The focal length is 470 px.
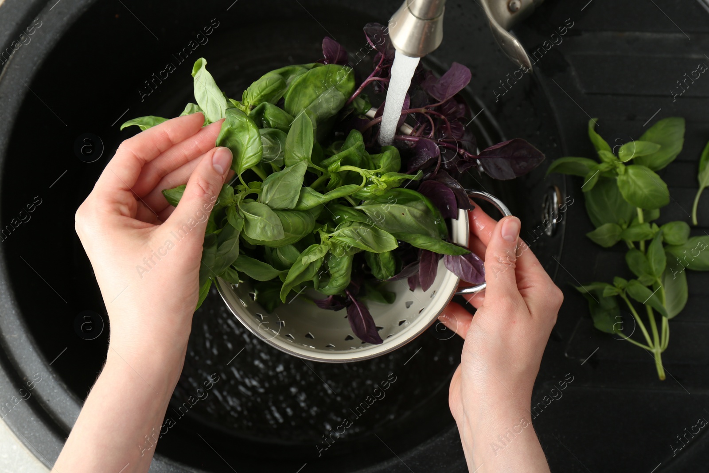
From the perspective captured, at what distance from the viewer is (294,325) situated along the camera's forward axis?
0.54 m

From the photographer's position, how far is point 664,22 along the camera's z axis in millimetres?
662

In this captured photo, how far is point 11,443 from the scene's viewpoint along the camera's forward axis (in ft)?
2.23

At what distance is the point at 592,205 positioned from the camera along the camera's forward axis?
0.64m

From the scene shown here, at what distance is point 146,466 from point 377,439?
0.30 m

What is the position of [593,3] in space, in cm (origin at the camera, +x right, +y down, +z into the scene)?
(34, -33, 66)

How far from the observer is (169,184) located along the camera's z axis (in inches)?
19.3

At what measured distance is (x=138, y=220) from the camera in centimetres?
45

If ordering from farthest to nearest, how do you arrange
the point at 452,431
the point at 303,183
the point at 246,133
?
1. the point at 452,431
2. the point at 303,183
3. the point at 246,133

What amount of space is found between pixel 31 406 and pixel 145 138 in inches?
14.2

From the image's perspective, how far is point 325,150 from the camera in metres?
0.47

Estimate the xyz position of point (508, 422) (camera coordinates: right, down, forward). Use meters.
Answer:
(0.16, 0.19, 0.48)

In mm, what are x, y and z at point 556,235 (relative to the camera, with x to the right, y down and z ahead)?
(281, -2, 653)

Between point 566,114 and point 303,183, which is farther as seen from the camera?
point 566,114

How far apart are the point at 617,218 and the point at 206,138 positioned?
0.54m

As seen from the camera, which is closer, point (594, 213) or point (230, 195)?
point (230, 195)

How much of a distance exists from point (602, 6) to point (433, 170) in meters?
0.42

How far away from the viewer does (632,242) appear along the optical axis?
25.3 inches

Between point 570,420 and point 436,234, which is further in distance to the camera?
point 570,420

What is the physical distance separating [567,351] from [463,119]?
36cm

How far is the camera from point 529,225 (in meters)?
0.67

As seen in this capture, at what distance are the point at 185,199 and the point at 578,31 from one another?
1.93 ft

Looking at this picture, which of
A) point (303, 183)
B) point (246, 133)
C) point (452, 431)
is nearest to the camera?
point (246, 133)
